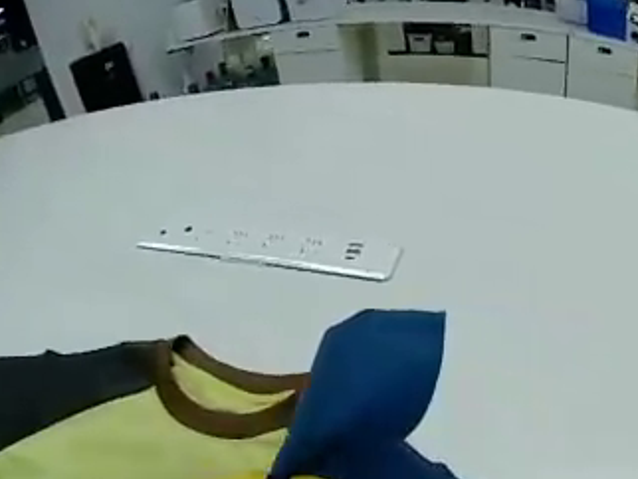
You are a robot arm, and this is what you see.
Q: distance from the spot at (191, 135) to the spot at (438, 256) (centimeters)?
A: About 52.4 centimeters, straight-line.
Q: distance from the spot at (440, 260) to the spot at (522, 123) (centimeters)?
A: About 36.9 centimeters, straight-line.
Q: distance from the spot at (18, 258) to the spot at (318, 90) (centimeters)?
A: About 63.5 centimeters, straight-line.
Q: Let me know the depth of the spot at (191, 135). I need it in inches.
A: About 28.3 inches.
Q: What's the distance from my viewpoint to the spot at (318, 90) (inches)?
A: I'd estimate 32.4 inches.
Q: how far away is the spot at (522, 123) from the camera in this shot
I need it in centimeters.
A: 59.2 centimeters, roughly.
